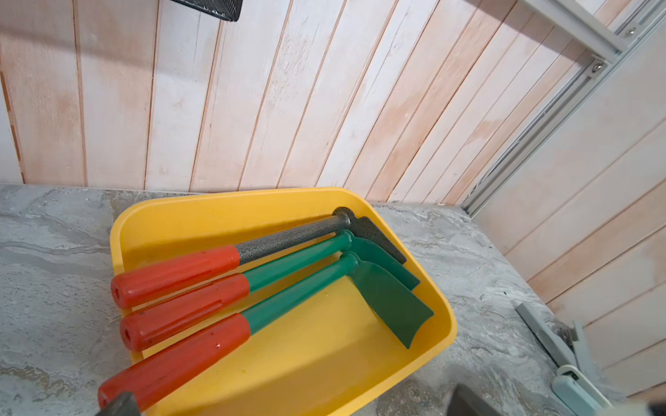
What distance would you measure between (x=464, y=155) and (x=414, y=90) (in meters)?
0.247

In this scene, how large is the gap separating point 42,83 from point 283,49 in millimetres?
267

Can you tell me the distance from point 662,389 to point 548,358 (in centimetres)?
23.3

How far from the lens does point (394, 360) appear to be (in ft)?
1.275

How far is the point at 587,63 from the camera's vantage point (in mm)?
687

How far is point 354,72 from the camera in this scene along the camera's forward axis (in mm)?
469

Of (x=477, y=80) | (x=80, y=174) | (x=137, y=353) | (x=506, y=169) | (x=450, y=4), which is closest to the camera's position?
(x=137, y=353)

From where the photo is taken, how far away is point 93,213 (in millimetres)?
338

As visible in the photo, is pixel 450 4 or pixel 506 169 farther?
pixel 506 169

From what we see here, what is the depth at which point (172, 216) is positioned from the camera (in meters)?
0.313

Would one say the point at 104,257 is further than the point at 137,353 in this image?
Yes

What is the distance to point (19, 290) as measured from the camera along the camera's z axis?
25.1 cm

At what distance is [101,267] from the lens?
0.985 feet

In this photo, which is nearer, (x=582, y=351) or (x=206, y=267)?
(x=206, y=267)

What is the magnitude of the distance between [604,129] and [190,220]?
76.7cm

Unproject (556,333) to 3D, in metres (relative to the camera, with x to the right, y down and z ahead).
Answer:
(0.392, 0.212, 0.606)

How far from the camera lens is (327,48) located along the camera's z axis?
42.6 cm

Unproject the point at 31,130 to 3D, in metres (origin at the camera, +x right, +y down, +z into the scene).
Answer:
(-0.339, -0.082, 0.316)

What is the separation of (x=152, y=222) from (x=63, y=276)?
9.9 cm

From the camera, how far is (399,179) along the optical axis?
674mm

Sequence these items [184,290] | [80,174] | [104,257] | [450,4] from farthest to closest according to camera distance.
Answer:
[450,4]
[80,174]
[104,257]
[184,290]

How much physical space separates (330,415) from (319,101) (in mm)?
377

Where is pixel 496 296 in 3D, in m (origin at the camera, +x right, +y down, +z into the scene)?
(0.288, 0.152, 0.602)
